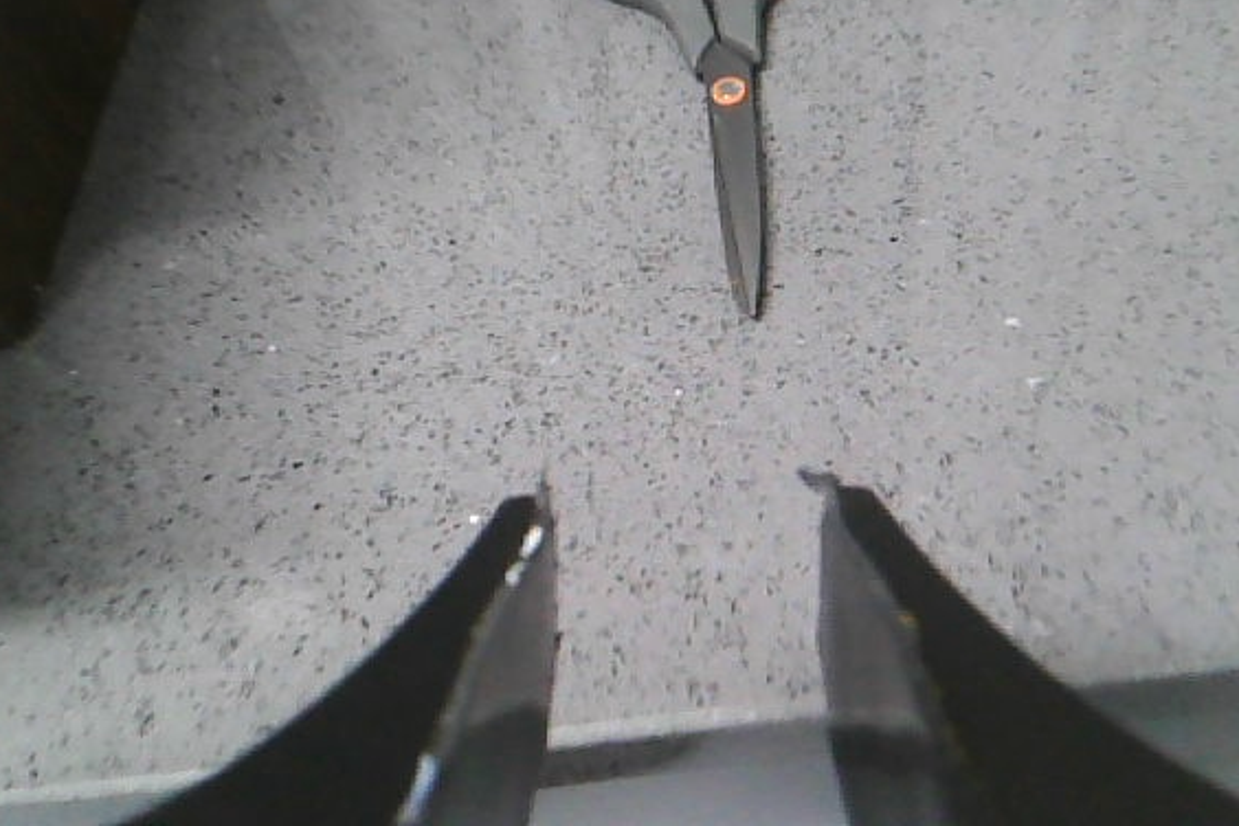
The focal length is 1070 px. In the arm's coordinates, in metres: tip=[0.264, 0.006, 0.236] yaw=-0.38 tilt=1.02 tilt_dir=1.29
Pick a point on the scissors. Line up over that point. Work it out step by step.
Scissors: pixel (715, 14)
Spot straight below the gripper: (803, 812)
Error right in the image ~ -0.005 m
Error up in the image ~ 0.240 m
Image right, in the arm's axes = (cos(yaw), sin(yaw)) = (cos(-0.38), sin(-0.38)) = (0.929, -0.371)
Image up, in the arm's axes = (-sin(yaw), cos(yaw)) = (0.371, 0.929)
Move = error right * image right + error up * image up = -0.005 * (0.929, -0.371) + 0.240 * (0.371, 0.929) = (0.084, 0.225) m
Target = tip + move = (0.264, 0.006) + (0.084, 0.225) = (0.348, 0.231) m
Length of the move = sqrt(0.084**2 + 0.225**2) = 0.240 m
Lined up to begin with (within 0.02 m)? 0.240 >= 0.02, so no
